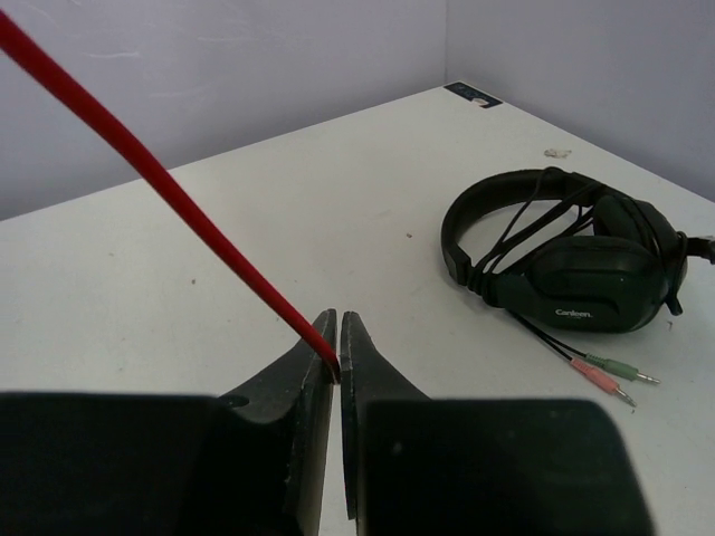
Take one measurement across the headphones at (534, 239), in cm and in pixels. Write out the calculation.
Physical span ≈ 19.1 cm
Opposite edges: (448, 210), (678, 288)
Span in pixels = √((678 − 448)² + (288 − 210)²) = 243 px
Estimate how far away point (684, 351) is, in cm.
31.4
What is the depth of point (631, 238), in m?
0.305
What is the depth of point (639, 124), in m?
0.486
